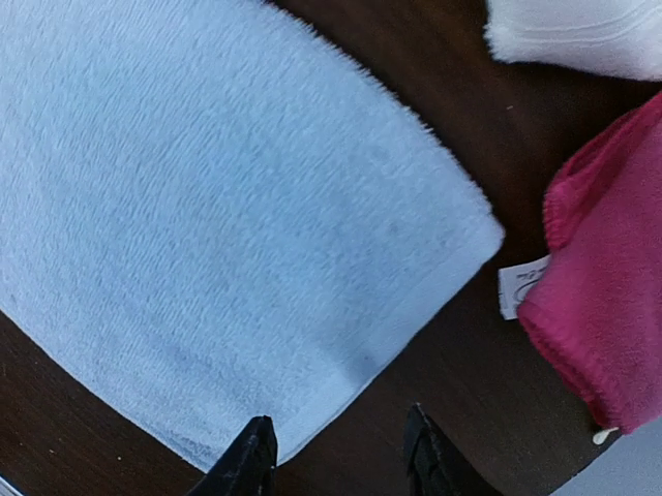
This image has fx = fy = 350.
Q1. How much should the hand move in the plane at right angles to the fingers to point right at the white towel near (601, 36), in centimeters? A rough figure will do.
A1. Shift it 8 centimetres to the right and 12 centimetres up.

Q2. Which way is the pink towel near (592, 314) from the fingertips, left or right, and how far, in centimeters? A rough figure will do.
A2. It's 7 centimetres to the right.

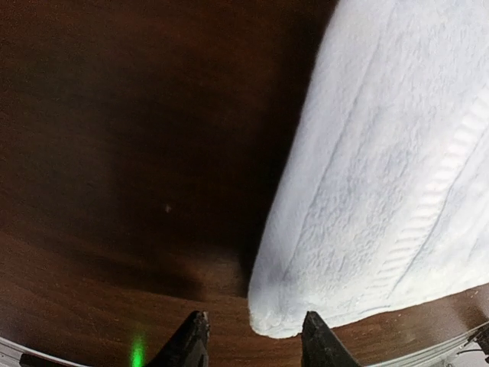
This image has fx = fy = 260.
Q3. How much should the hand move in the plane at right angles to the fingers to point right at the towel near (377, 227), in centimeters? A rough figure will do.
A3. Shift it 5 centimetres to the right and 3 centimetres up.

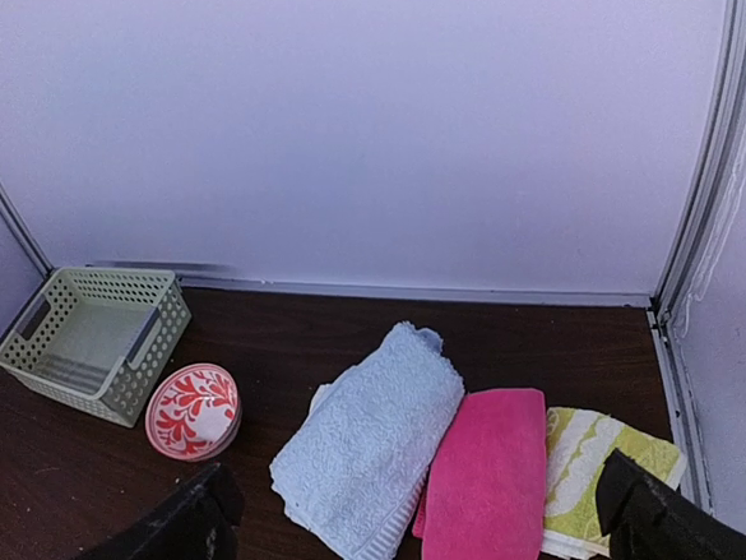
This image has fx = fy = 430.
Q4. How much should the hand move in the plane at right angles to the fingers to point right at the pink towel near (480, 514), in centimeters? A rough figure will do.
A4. Shift it 5 centimetres to the right and 20 centimetres down.

